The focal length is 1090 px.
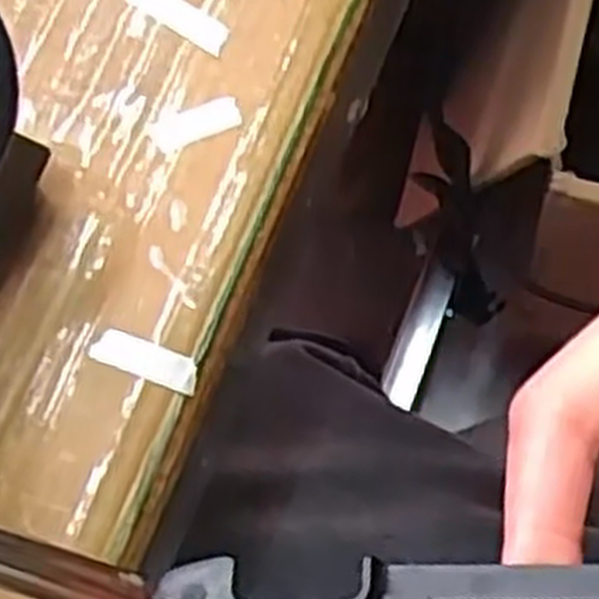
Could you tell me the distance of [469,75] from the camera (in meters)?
0.799

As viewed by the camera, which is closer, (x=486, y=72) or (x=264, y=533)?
(x=264, y=533)

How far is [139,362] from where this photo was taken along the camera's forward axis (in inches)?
7.71

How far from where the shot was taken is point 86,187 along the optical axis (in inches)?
8.11

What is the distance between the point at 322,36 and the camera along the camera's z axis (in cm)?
21.3

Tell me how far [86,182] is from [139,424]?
46mm

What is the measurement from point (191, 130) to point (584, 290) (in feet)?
1.600

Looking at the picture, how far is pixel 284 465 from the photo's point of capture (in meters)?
0.405

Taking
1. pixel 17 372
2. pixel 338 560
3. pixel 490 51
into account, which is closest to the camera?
pixel 17 372

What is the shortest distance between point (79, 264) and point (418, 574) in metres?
0.081

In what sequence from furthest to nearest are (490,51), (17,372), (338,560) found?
(490,51) > (338,560) > (17,372)

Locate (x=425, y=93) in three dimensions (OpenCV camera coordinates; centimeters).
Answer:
(9.4, -15.2, 80.1)

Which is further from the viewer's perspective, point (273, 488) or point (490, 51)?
point (490, 51)

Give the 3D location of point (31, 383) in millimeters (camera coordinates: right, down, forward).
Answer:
(-46, 14, 196)

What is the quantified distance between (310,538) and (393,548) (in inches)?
1.15

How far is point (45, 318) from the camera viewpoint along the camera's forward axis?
0.654ft

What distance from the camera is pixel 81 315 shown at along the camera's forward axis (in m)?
0.199

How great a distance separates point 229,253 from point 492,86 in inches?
25.28

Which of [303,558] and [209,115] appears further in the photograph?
[303,558]

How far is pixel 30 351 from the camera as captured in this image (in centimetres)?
19.8

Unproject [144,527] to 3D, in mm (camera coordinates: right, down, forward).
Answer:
(-26, 39, 193)

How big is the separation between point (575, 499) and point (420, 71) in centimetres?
64.3

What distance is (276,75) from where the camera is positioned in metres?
0.210
